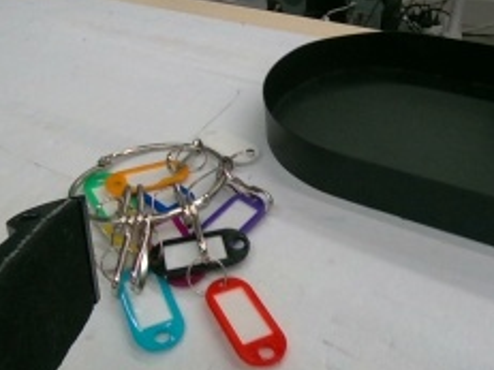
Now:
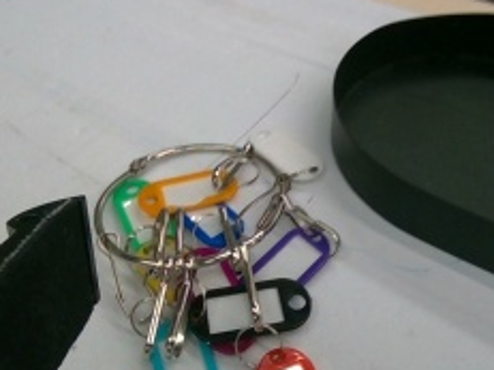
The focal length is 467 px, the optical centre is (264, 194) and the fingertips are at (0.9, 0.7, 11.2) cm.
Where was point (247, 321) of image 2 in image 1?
[197, 260]
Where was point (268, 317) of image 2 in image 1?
[214, 255]
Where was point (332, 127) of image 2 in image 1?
[267, 124]
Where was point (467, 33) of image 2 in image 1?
[371, 49]
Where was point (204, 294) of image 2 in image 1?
[161, 243]
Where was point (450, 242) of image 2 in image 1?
[360, 194]
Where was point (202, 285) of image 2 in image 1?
[159, 237]
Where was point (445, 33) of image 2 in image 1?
[354, 50]
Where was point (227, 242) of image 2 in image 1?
[180, 206]
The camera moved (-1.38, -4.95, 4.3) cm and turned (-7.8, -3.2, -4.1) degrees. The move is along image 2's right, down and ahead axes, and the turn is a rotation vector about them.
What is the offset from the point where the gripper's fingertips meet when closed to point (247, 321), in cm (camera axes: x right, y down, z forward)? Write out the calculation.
Same point in image 1: (197, 260)
Lens distortion: small
With the camera's turn undone = (197, 260) rotated by (7.8, 3.2, 4.1) degrees = (222, 192)
Disparity in y = 192 - 321 = -129 px
Pixels from centre = 192 - 194 = -2 px
Depth = (focal length · move down - pixels from centre · move ahead) / disparity = (467 · (-4.95) - (-2) · 4.3) / (-129) = (-2311.65 - (-8.6)) / (-129) = -2303.05 / (-129) = 17.9 cm
Right of the camera = (x - centre x) · depth / focal length = (247 - 264) · 17.9 / 467 = -0.7 cm
Down from the camera = (y - centre y) · depth / focal length = (321 - 194) · 17.9 / 467 = 4.9 cm
From the fingertips = (right, down, depth) - fingertips = (-0.7, 4.9, 17.9) - (0.9, 0.7, 11.2) = (-1.6, 4.2, 6.7) cm
Would closing now pinch that exact spot? no
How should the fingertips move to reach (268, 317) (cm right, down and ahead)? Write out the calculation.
Same point in image 1: (214, 255)
Lens distortion: small
With the camera's turn undone = (214, 255) rotated by (7.8, 3.2, 4.1) degrees = (239, 188)
Disparity in y = 188 - 317 = -129 px
Pixels from centre = 188 - 194 = -6 px
Depth = (focal length · move down - pixels from centre · move ahead) / disparity = (467 · (-4.95) - (-6) · 4.3) / (-129) = (-2311.65 - (-25.8)) / (-129) = -2285.85 / (-129) = 17.7 cm
Right of the camera = (x - centre x) · depth / focal length = (268 - 264) · 17.7 / 467 = 0.2 cm
Down from the camera = (y - centre y) · depth / focal length = (317 - 194) · 17.7 / 467 = 4.7 cm
From the fingertips = (right, down, depth) - fingertips = (0.2, 4.7, 17.7) - (0.9, 0.7, 11.2) = (-0.7, 4.0, 6.5) cm
Would closing now pinch that exact spot? no
